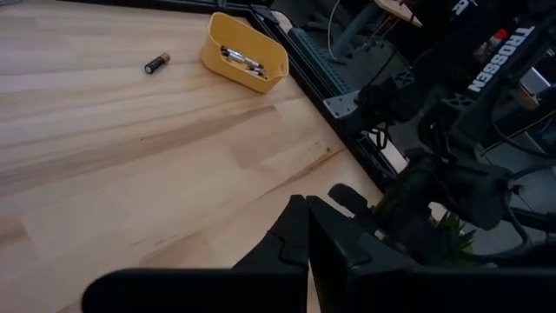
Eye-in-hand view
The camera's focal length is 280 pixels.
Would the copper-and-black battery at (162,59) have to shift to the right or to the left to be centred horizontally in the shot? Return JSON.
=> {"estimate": "right"}
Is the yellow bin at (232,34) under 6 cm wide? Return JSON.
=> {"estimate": false}
